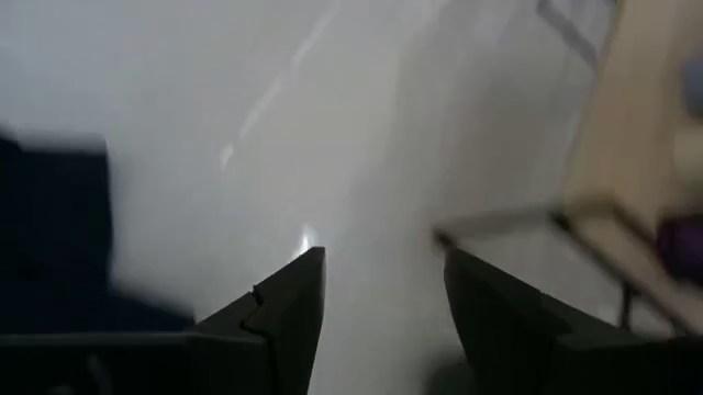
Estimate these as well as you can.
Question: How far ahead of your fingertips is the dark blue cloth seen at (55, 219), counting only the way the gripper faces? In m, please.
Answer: 0.123 metres.

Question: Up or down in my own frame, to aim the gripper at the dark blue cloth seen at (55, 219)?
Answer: Down.

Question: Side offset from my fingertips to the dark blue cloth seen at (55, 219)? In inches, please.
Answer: Left 8.4 inches.

